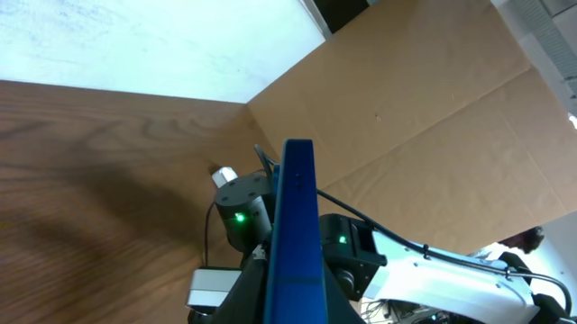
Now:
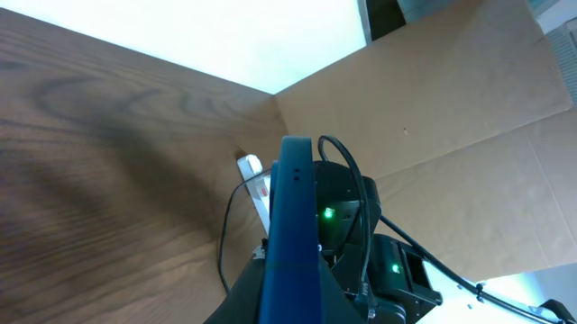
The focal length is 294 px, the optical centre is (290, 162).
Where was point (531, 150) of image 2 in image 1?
[500, 115]
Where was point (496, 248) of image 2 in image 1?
[484, 216]
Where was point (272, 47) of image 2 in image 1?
[228, 59]
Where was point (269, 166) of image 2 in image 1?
[246, 175]
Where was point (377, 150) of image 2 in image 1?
[354, 140]
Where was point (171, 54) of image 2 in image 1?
[126, 84]
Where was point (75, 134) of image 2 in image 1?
[30, 181]
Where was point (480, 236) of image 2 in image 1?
[467, 207]
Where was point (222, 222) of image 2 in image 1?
[201, 238]
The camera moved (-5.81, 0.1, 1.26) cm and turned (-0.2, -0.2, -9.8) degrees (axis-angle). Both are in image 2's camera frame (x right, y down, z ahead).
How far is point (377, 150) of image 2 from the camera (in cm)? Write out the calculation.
Same point in image 1: (354, 140)
Lens distortion: small
Without the rotation = (354, 140) rotated by (0.2, 0.2, 9.8) degrees = (358, 150)
Disparity in x = 358 - 377 = -19 px
Pixels from centre = 358 - 290 = 68 px
Depth = (focal length * move right - pixels from centre * move ahead) / disparity = (294 * (-5.81) - 68 * 1.26) / (-19) = (-1708.14 - 85.68) / (-19) = -1793.82 / (-19) = 94.4 cm
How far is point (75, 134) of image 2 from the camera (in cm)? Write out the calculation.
Same point in image 1: (30, 181)
Lens distortion: small
Without the rotation = (30, 181) rotated by (0.2, 0.2, 9.8) degrees = (32, 136)
Disparity in x = 32 - 75 = -43 px
Pixels from centre = 32 - 290 = -258 px
Depth = (focal length * move right - pixels from centre * move ahead) / disparity = (294 * (-5.81) - (-258) * 1.26) / (-43) = (-1708.14 - (-325.08)) / (-43) = -1383.06 / (-43) = 32.2 cm
